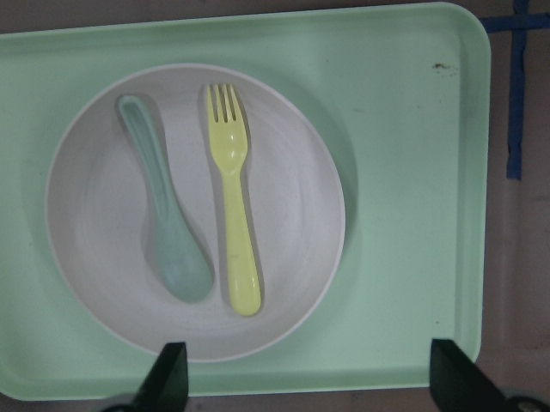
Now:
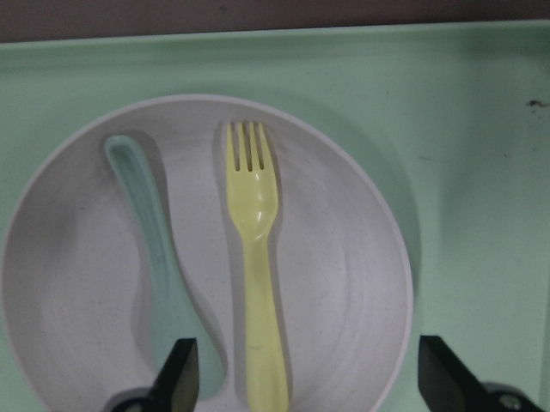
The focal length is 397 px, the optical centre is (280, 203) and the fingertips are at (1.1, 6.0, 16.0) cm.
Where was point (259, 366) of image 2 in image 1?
[237, 272]
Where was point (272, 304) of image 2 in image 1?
[245, 224]
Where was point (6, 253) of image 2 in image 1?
[49, 189]
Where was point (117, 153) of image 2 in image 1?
[127, 109]
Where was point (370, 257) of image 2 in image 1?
[317, 186]
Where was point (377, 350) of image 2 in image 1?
[323, 256]
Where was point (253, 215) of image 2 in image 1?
[228, 156]
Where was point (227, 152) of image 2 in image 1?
[208, 108]
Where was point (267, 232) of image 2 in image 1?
[239, 168]
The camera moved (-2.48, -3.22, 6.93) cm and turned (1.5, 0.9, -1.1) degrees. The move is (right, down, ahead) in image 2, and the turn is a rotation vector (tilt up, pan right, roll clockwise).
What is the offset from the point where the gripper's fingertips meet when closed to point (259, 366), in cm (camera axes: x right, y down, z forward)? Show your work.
Same point in image 1: (237, 272)
Lens distortion: small
Corrected for the turn = (237, 272) rotated by (-1.5, -0.9, 1.1) degrees = (229, 282)
Disparity in y = 282 − 366 = -84 px
Pixels from centre = 282 − 203 = 79 px
Depth = (focal length × move down − pixels from centre × move ahead) / disparity = (397 × (-3.22) − 79 × 6.93) / (-84) = (-1278.34 − 547.47) / (-84) = -1825.81 / (-84) = 21.7 cm
Right of the camera = (x − centre x) × depth / focal length = (259 − 280) × 21.7 / 397 = -1.1 cm
Down from the camera = (y − centre y) × depth / focal length = (366 − 203) × 21.7 / 397 = 8.9 cm
Offset = (right, down, depth) − fingertips = (-1.1, 8.9, 21.7) − (1.1, 6.0, 16.0) = (-2.2, 2.9, 5.7) cm
Between the fingers? no
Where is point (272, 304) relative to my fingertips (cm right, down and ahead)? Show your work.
Same point in image 1: (245, 224)
Lens distortion: small
Corrected for the turn = (245, 224) rotated by (-1.5, -0.9, 1.1) degrees = (238, 234)
Disparity in y = 234 − 304 = -70 px
Pixels from centre = 234 − 203 = 31 px
Depth = (focal length × move down − pixels from centre × move ahead) / disparity = (397 × (-3.22) − 31 × 6.93) / (-70) = (-1278.34 − 214.83) / (-70) = -1493.17 / (-70) = 21.3 cm
Right of the camera = (x − centre x) × depth / focal length = (272 − 280) × 21.3 / 397 = -0.4 cm
Down from the camera = (y − centre y) × depth / focal length = (304 − 203) × 21.3 / 397 = 5.4 cm
Offset = (right, down, depth) − fingertips = (-0.4, 5.4, 21.3) − (1.1, 6.0, 16.0) = (-1.5, -0.6, 5.3) cm
Between the fingers? no
